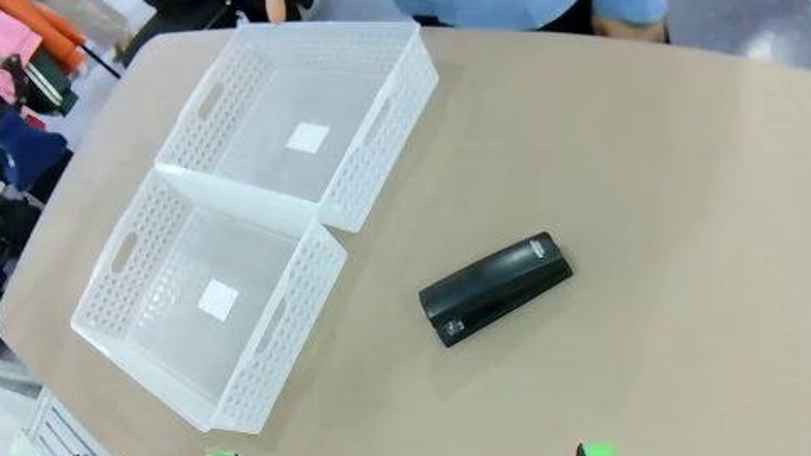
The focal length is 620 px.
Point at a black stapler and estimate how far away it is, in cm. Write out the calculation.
Pixel: (496, 289)
Edges: (431, 321), (558, 248)
Size in pixels = sqrt((558 - 431)^2 + (321 - 248)^2) = 146 px
True size ≈ 11.1 cm
Depth = focal length * true size / size in pixels = 620 * 11.1 / 146 = 47.1 cm
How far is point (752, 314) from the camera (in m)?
0.394
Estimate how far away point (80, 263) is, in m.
0.823
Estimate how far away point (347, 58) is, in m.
0.663
